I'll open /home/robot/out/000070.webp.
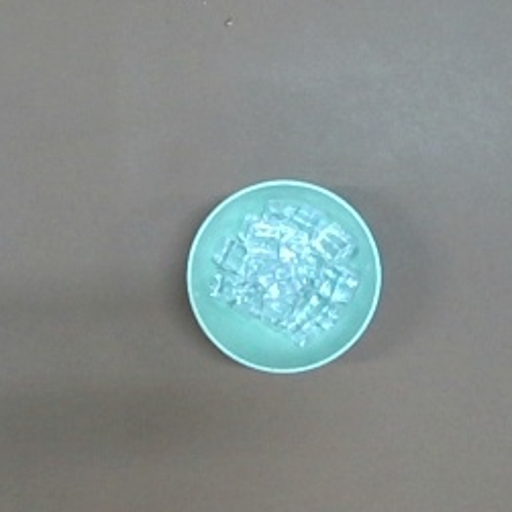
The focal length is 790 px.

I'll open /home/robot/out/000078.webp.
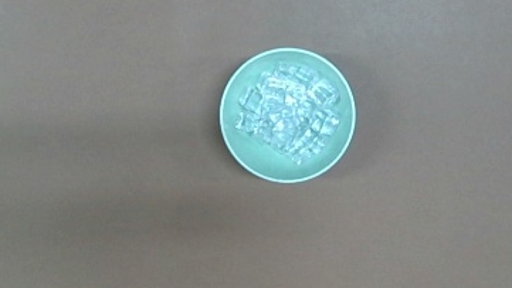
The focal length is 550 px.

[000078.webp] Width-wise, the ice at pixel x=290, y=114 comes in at 0.096 m.
